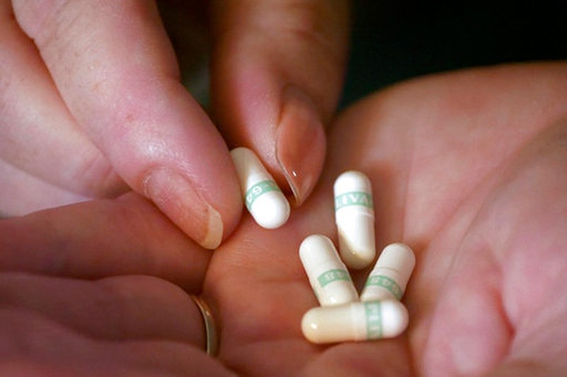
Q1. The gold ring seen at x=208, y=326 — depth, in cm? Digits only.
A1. 20.1

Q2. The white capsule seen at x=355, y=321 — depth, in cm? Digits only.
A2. 20.0

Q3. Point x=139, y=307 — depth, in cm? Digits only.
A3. 19.3

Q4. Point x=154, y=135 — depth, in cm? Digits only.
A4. 21.7

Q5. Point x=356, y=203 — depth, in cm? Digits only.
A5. 21.8

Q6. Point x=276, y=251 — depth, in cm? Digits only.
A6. 21.8

